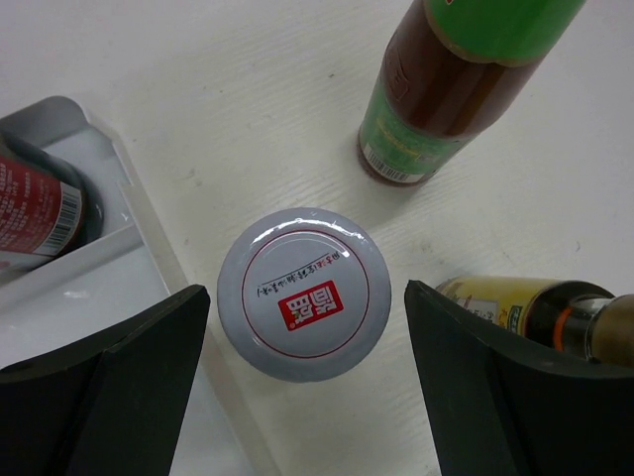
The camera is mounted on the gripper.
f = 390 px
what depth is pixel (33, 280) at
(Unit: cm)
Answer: 20.2 cm
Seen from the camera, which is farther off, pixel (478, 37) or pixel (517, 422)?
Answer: Pixel (478, 37)
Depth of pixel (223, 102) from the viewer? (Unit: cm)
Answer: 24.0 cm
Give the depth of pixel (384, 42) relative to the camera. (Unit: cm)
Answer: 24.8 cm
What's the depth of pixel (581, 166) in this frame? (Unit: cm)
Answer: 24.3 cm
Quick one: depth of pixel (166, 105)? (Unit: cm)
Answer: 23.9 cm
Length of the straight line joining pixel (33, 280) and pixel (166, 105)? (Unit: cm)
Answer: 12.4 cm
